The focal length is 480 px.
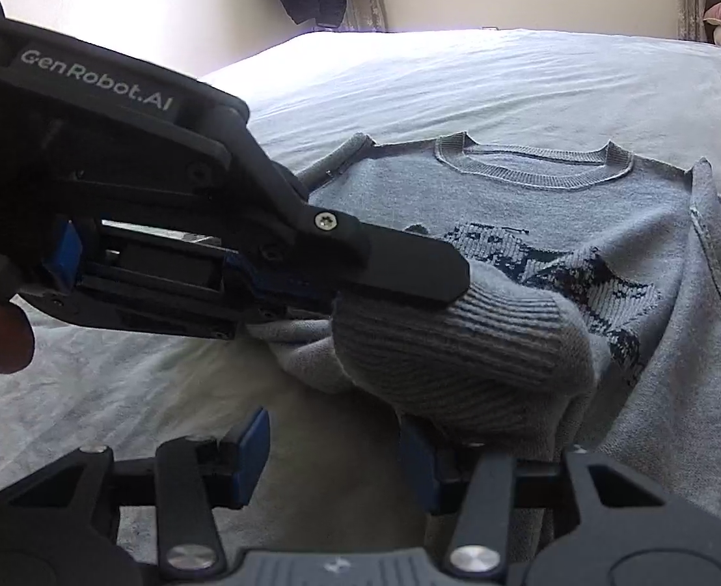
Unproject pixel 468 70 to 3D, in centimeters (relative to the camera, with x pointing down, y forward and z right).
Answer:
(-40.5, 80.3, 20.0)

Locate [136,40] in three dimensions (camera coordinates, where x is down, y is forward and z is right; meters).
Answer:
(-1.051, 1.640, -0.907)

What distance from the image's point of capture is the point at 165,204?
92 mm

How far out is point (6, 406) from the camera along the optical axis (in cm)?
26.1

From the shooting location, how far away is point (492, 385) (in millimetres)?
110

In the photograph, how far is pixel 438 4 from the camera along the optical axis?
2175 mm

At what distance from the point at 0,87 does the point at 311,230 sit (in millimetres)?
71

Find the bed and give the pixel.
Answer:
(459, 84)

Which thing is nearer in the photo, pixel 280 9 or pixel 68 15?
pixel 68 15

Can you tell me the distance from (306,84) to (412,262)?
0.901 m

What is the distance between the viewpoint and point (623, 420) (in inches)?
6.86

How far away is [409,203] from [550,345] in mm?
291

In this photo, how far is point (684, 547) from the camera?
1.99 inches

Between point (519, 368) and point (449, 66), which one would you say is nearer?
point (519, 368)

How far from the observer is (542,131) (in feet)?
1.603

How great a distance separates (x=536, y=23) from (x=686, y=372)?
235.0cm

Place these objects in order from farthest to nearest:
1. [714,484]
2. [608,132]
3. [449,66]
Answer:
1. [449,66]
2. [608,132]
3. [714,484]

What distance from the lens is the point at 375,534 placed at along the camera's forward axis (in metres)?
0.166

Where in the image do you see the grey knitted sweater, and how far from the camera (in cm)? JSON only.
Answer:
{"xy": [556, 232], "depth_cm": 31.7}
